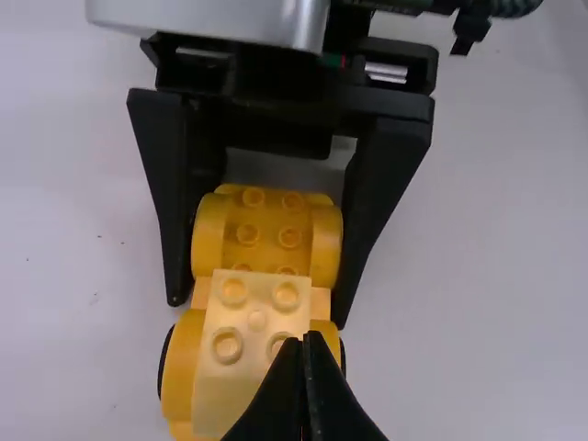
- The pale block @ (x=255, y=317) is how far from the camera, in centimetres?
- 10.9 cm
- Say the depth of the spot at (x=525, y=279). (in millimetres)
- 172 mm
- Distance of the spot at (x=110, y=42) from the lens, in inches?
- 8.3 in
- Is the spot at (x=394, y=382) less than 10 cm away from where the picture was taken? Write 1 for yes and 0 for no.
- 0
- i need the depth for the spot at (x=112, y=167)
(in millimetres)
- 175 mm
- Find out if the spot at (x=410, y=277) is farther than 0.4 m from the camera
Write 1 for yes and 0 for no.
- 0
